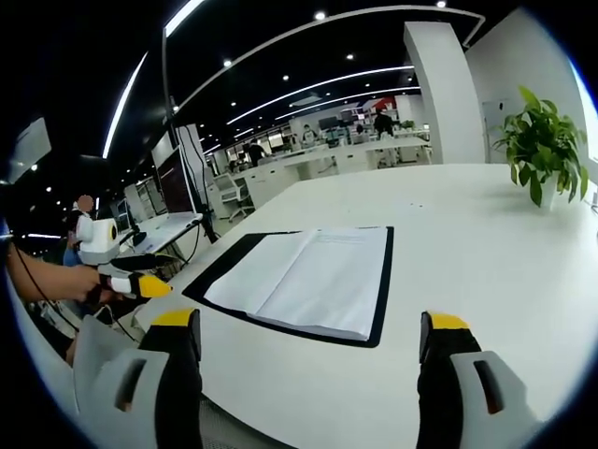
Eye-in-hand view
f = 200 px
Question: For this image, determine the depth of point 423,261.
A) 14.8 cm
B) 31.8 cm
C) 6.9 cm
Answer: B) 31.8 cm

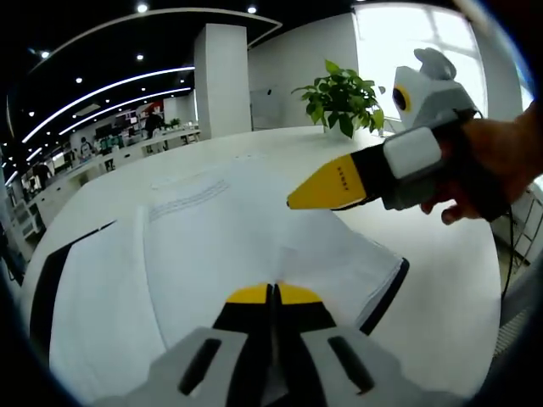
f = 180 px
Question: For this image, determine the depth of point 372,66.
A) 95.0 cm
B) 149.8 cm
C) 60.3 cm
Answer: B) 149.8 cm

